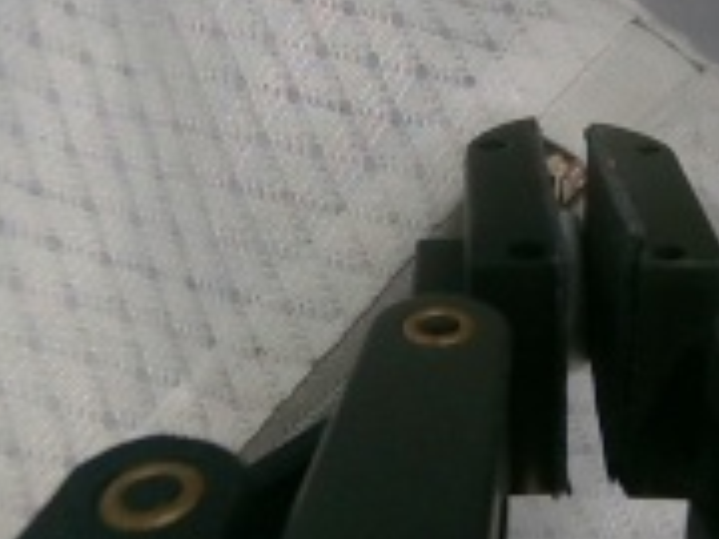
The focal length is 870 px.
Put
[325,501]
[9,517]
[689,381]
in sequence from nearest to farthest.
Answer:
[325,501] < [689,381] < [9,517]

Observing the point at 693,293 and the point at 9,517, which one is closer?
the point at 693,293

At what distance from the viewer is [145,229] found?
13.7 centimetres

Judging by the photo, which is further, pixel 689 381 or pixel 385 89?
pixel 385 89

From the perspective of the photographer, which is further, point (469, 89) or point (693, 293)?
point (469, 89)

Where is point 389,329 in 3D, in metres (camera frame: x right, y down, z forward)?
(0.003, 0.005, 0.078)

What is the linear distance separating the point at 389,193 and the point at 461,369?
0.06 m

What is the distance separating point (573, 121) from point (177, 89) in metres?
0.06

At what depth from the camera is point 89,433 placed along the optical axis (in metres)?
0.12

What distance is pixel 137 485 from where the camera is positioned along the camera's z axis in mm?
66

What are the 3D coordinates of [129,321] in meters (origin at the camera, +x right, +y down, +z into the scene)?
(-0.032, 0.007, 0.133)

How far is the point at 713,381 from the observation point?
0.236ft

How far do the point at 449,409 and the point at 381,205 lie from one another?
0.06 m

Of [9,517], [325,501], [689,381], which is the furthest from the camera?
[9,517]

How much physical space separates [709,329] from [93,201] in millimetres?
93

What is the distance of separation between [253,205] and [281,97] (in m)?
0.02

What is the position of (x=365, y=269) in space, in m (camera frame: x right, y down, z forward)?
(0.001, 0.000, 0.122)

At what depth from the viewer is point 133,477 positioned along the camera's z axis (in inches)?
2.60

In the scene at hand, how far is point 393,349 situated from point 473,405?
10 millimetres

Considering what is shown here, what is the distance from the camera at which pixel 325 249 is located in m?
0.12

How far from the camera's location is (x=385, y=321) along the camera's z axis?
79 mm

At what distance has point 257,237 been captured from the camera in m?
0.13

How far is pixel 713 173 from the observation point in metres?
0.15
